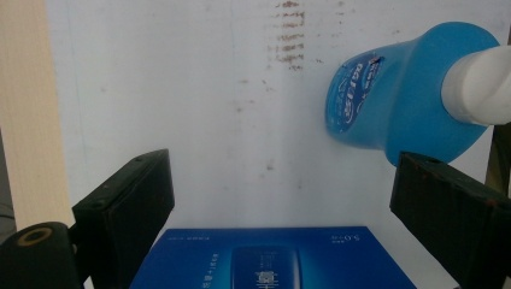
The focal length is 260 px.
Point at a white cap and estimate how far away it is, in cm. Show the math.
Position in the image: (476, 87)
Opposite edges: (476, 53), (476, 123)
Apparent size = 123 − 53 = 70 px
Physical size ≈ 3.0 cm
Depth = focal length × physical size / apparent size = 260 × 3.0 / 70 = 11.1 cm
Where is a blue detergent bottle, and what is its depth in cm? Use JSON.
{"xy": [420, 93], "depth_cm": 13.2}
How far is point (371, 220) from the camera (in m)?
0.319
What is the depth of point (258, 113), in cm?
29.8
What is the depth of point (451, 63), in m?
0.125
